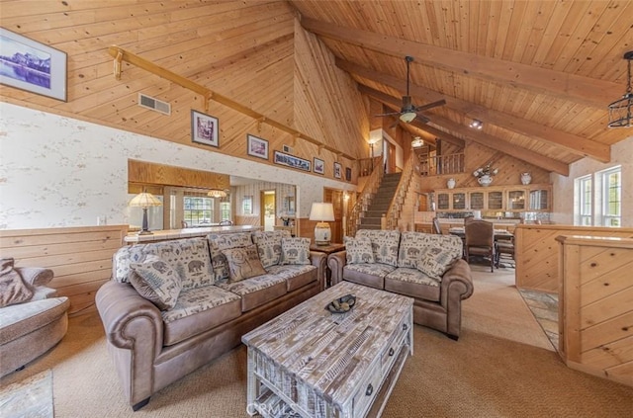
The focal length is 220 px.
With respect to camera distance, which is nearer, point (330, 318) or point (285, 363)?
point (285, 363)

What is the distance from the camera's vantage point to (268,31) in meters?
5.10

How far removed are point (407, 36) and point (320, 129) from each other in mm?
3346

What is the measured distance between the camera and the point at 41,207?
255 centimetres

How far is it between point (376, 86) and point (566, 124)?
573cm

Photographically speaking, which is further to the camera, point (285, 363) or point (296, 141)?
point (296, 141)

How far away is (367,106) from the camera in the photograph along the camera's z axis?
382 inches

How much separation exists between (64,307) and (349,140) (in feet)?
26.0

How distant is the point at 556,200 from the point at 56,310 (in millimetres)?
10164

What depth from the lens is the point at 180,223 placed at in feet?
21.0

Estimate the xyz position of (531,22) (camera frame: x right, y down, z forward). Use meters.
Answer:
(2.36, -2.05, 2.46)

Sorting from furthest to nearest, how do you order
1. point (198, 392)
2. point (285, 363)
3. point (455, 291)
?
point (455, 291)
point (198, 392)
point (285, 363)

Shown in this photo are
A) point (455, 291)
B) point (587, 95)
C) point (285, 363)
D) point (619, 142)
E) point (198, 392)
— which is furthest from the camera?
point (619, 142)

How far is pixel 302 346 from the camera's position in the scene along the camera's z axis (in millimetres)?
1396

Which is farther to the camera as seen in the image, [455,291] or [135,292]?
[455,291]

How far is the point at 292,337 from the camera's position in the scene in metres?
1.49

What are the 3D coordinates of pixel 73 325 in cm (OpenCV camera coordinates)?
(-278, 133, 256)

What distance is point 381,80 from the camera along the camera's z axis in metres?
6.48

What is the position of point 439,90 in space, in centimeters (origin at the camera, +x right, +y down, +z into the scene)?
(275, -265, 501)

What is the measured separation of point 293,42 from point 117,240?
592 cm

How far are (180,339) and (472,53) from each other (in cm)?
503

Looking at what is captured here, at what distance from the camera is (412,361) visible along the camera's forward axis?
201 centimetres

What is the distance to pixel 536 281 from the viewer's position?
3785 mm
